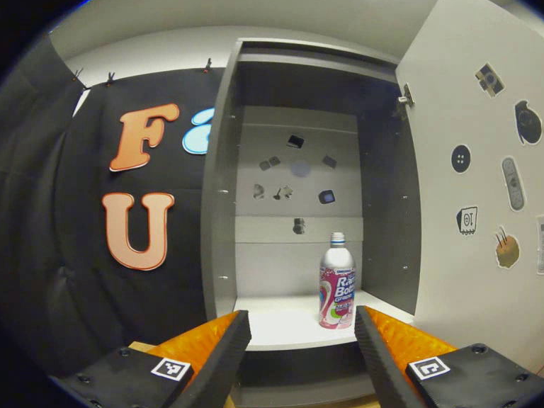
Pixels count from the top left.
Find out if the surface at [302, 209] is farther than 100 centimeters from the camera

No

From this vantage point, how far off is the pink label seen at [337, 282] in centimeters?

33.3 centimeters

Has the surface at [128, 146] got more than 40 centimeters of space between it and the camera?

Yes

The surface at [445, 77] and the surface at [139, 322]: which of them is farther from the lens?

The surface at [139, 322]

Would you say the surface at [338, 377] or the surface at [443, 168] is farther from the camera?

The surface at [338, 377]

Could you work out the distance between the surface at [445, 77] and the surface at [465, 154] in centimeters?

15.9 centimeters

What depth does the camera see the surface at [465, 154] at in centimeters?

22.0 centimeters

